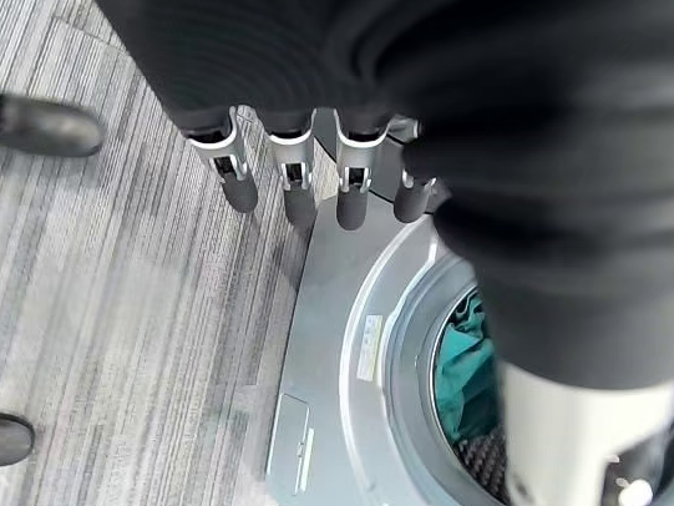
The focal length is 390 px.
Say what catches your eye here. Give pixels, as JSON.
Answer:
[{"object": "drum", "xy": [482, 465]}]

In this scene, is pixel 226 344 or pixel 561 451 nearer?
pixel 561 451

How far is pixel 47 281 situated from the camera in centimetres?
49.6

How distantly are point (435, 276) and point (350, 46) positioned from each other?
448mm

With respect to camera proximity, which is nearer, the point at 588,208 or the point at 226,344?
the point at 588,208

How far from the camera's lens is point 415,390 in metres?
0.486

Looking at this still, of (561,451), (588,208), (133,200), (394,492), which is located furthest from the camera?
(133,200)

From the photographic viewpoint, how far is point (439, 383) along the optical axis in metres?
0.510

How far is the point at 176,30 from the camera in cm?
7.0

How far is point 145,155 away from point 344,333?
0.385 m

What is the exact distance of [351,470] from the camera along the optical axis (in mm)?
475

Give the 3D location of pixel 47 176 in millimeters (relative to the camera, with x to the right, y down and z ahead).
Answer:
(-372, -98, 506)

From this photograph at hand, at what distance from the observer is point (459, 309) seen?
1.635ft

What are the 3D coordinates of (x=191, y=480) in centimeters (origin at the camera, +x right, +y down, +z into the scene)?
(-22.2, 34.7, 57.3)

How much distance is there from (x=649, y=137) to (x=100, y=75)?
2.157 ft

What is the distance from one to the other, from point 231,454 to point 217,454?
0.074 ft

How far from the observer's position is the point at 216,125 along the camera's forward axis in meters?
0.111

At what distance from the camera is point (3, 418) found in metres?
0.453
